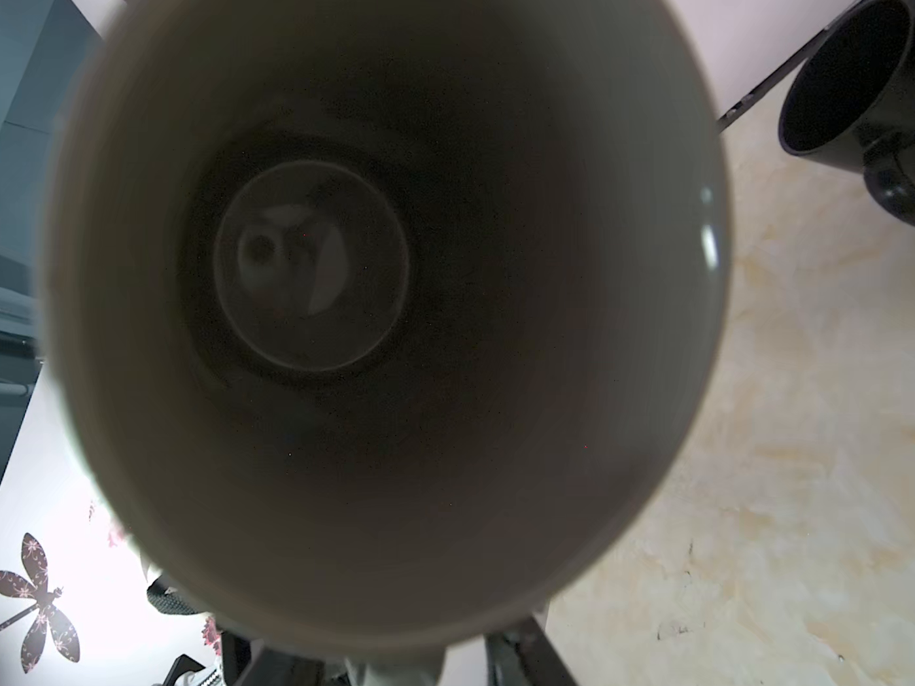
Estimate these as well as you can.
If the left side of the image is trimmed away right up to the gripper, is the handle @ x=893, y=189 removed? Return JSON.
Answer:
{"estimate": "no"}
To push the handle @ x=893, y=189 off the farther of the photo's left and right edges, which side of it do I poke, right or left? Return JSON.
Answer:
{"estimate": "right"}
Counting everything to the gripper's left as seen by the camera, is the mug @ x=914, y=102 one of the things counted? Return JSON.
Answer:
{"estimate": "no"}
